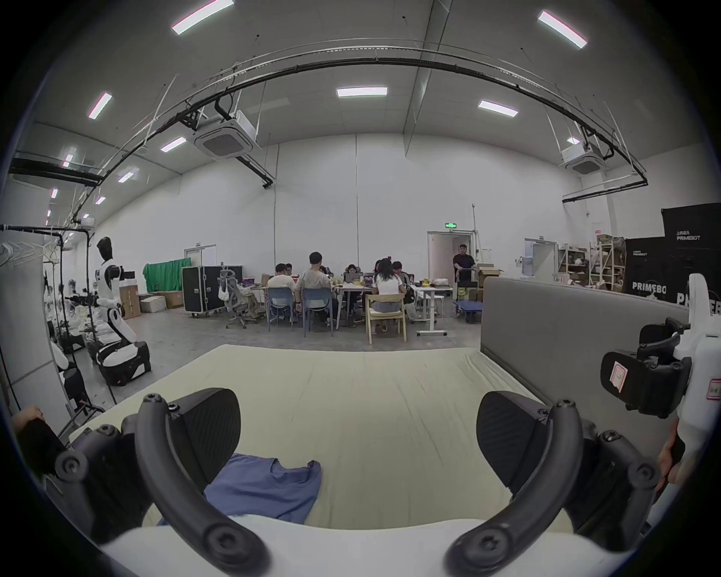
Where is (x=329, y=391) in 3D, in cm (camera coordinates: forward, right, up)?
(94.2, -14.9, -48.7)

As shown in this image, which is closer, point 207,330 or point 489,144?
point 207,330

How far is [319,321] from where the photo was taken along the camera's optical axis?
14.230 ft

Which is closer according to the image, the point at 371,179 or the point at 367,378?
the point at 367,378

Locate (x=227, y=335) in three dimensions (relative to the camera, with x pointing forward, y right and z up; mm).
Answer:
(3259, -2353, -816)

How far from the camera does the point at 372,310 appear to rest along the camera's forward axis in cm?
311.8

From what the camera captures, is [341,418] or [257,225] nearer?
[341,418]

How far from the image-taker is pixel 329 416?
2.463 feet

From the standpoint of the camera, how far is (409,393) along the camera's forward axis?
90.2 centimetres

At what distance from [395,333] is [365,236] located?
11.029 ft

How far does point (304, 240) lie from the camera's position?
6.049 m

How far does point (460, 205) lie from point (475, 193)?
2.427ft

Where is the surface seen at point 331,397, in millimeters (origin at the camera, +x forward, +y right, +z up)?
(887, -135, -491)

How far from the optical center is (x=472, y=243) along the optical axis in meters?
5.908

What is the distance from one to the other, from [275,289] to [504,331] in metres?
3.387

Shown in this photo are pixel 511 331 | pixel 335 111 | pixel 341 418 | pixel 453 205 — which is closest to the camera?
pixel 341 418

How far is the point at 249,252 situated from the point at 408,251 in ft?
16.075

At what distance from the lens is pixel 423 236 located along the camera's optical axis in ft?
19.454

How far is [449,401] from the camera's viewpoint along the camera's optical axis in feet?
2.624

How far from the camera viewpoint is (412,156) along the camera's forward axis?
5.668m

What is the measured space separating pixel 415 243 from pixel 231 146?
5141 mm

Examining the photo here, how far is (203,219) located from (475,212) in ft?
30.292

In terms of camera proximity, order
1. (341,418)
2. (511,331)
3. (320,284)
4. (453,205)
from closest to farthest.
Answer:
(341,418), (511,331), (320,284), (453,205)
